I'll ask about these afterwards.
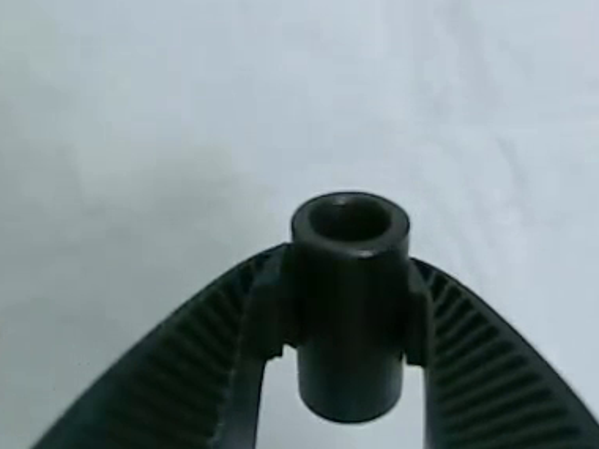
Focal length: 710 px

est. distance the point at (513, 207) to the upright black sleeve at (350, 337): 8 cm
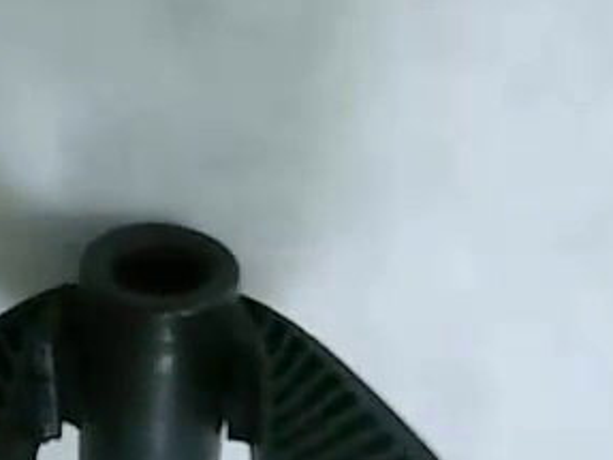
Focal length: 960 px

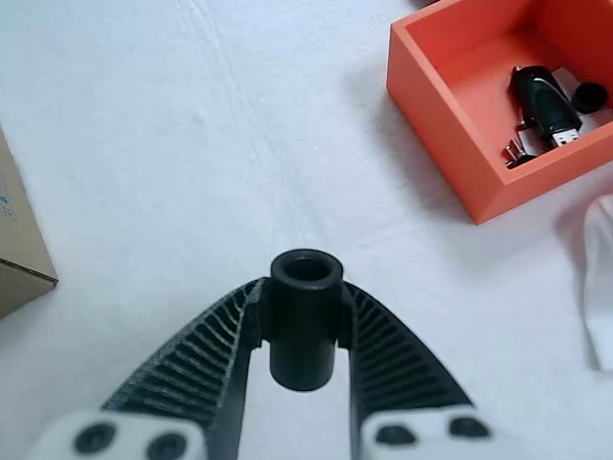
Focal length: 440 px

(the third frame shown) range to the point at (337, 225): 24 cm
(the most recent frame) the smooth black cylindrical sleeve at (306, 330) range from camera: 12 cm
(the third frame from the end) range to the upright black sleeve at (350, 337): 13 cm
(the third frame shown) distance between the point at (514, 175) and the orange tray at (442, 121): 5 cm
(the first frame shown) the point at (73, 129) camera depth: 21 cm
